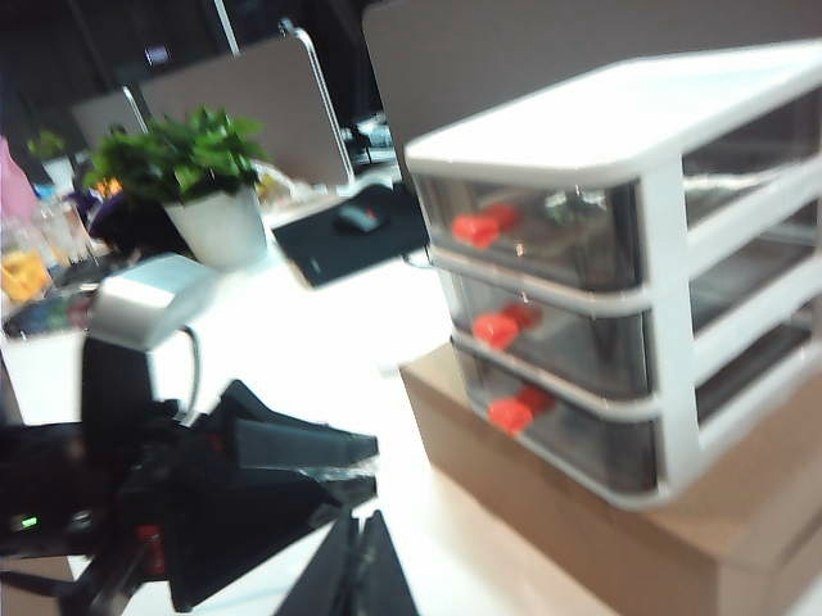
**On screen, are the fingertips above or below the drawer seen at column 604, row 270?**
below

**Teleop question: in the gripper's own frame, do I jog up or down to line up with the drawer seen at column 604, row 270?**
down

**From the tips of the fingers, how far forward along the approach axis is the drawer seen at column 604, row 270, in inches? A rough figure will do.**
5

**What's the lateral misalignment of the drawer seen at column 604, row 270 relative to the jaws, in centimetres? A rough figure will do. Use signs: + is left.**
-8

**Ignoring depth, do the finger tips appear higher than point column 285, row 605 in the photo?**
yes

